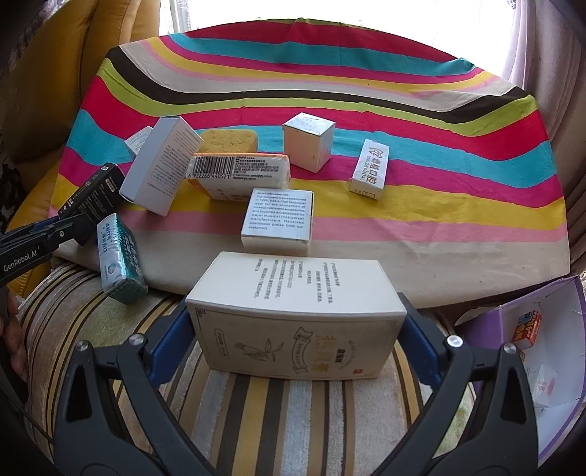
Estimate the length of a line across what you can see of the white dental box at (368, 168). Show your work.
Physical span ≈ 3.0 cm
Edges: (356, 164), (386, 174)
Apparent span = √((386 − 356)² + (174 − 164)²) = 32 px
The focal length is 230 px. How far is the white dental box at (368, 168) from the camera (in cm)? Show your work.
Distance from the camera = focal length × physical span ÷ apparent span = 230 × 3.0 ÷ 32 = 21.6 cm
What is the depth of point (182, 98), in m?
0.35
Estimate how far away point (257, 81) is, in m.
0.40
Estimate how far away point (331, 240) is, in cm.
17.3
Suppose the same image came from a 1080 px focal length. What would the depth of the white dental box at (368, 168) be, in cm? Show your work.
Distance from the camera = focal length × physical span ÷ apparent span = 1080 × 3.0 ÷ 32 = 101.2 cm
